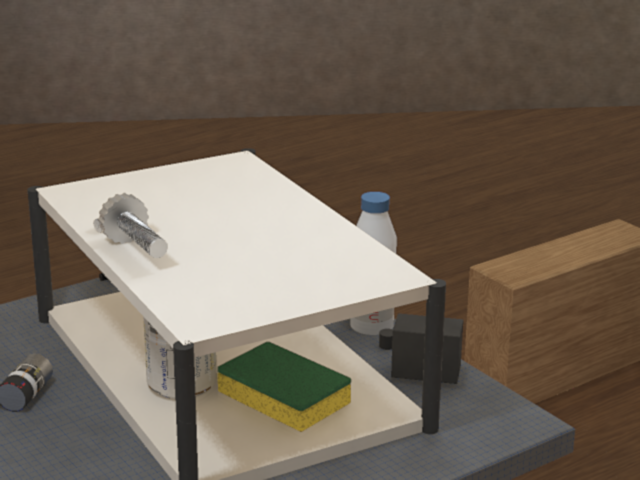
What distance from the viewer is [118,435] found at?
4.204 ft

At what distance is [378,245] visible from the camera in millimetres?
1306

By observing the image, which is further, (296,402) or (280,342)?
(280,342)

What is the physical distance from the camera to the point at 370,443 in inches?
49.76

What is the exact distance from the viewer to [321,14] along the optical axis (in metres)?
4.50

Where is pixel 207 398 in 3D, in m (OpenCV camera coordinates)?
(-0.111, 0.156, 1.317)

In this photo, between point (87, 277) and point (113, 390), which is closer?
point (113, 390)

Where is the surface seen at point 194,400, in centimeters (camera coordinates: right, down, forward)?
(-10.7, 13.6, 113.7)

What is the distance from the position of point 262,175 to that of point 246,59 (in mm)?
3116

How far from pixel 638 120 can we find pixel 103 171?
6.056 ft

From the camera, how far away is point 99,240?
1.31 metres

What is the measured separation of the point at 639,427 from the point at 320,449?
1722mm

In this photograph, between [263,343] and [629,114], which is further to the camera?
[629,114]

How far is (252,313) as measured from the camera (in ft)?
3.85

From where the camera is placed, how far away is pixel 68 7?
4.40 m

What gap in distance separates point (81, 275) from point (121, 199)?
2220 mm

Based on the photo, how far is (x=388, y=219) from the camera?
4.707ft
